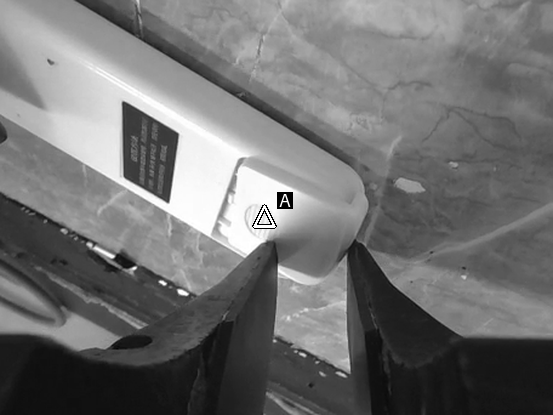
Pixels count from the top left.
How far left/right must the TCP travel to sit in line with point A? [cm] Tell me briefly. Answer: 1.3 cm left.
